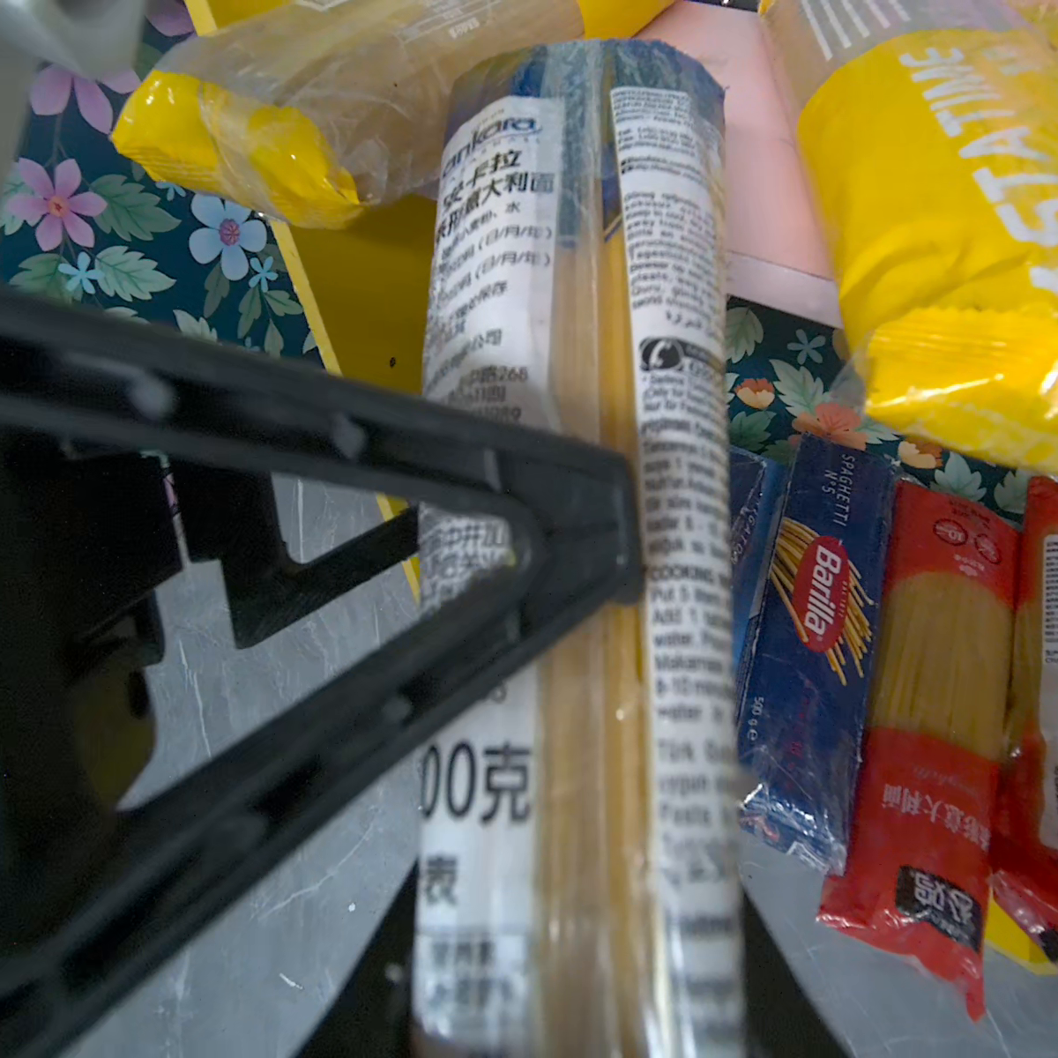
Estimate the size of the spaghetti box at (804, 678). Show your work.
True span: about 26.0 cm
Opposite edges: (780, 850), (837, 445)
Span in the image = sqrt((837 - 780)^2 + (850 - 445)^2) = 409 px
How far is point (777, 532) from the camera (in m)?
0.395
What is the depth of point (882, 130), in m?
0.149
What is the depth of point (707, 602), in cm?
7.3
